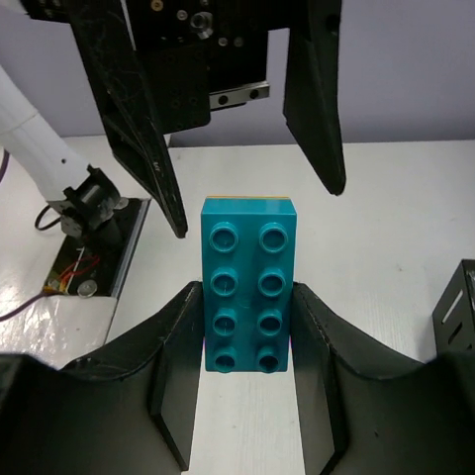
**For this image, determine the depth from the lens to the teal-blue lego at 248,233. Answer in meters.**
Roughly 0.129 m.

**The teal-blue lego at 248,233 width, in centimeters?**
Something like 3.1 cm.

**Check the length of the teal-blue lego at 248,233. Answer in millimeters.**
63 mm.

